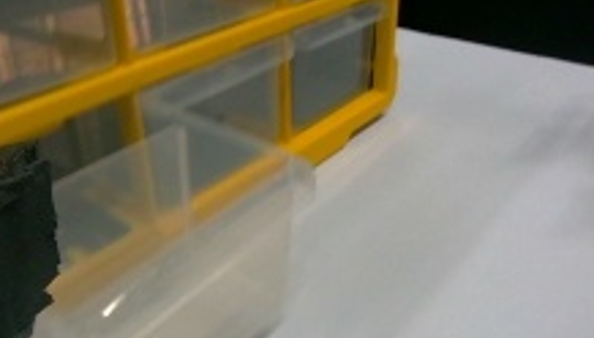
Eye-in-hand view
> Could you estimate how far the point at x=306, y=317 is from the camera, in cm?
30.6
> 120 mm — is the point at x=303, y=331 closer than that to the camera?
no
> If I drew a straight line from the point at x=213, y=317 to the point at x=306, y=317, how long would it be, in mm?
80
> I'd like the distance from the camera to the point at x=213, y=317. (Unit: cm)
23.7
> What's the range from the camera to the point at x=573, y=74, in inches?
22.9
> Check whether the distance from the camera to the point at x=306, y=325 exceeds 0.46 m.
no
